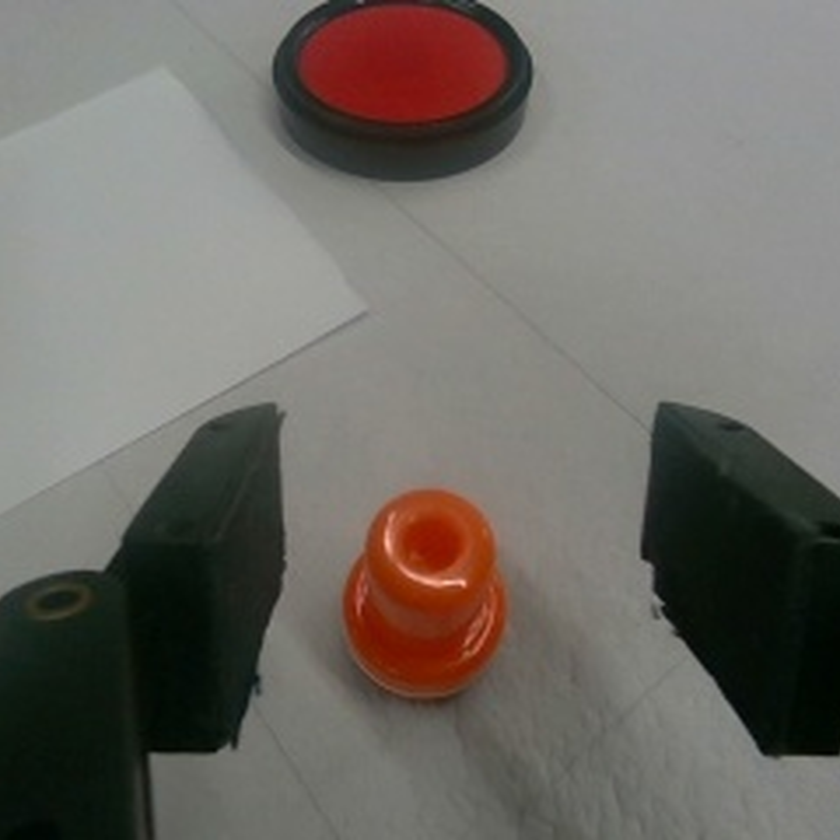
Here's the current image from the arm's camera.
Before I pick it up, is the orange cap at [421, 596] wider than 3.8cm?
no
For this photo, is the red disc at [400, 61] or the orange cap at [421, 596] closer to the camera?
The orange cap, I think.
